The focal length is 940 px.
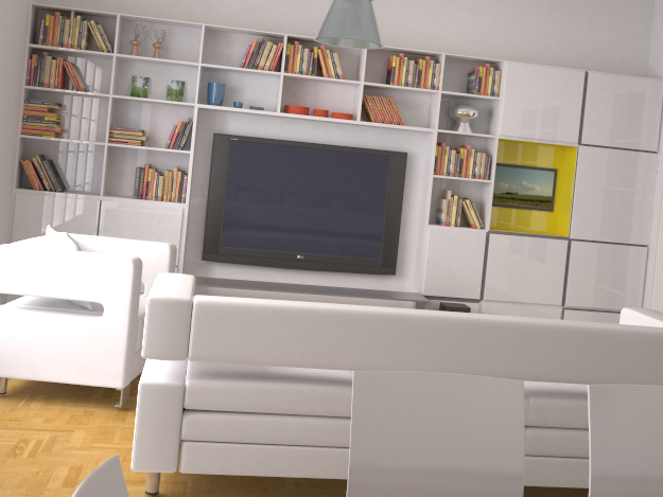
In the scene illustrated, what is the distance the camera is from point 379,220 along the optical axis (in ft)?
26.6

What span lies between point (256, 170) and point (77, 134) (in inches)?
58.3

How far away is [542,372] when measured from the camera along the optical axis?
13.6 feet

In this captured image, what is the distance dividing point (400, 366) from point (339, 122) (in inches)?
158

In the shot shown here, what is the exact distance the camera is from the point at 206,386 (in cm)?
399

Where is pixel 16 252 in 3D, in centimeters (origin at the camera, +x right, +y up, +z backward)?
(-170, -2, -522)

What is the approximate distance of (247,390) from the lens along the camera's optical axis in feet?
13.2

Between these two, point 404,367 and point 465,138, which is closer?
point 404,367

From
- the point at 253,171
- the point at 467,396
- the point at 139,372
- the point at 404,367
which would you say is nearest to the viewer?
the point at 467,396

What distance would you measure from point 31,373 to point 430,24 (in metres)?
4.63

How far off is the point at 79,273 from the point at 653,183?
5183 millimetres

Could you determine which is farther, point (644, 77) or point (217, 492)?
point (644, 77)

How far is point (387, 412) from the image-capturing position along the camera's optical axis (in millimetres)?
2523

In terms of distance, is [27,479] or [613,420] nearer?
[613,420]

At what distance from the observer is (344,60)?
7.99 metres

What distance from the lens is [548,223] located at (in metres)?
8.37

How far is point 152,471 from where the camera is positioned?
3992 millimetres

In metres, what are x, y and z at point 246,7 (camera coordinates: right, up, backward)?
(-0.72, 2.05, -7.93)

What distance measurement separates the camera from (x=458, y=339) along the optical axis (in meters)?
4.10

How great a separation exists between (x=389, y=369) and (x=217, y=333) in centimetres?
75

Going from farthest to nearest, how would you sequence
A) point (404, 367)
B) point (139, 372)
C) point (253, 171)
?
point (253, 171), point (139, 372), point (404, 367)

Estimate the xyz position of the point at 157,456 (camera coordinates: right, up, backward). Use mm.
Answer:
(-712, -850, -3986)

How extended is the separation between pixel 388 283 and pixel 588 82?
247cm
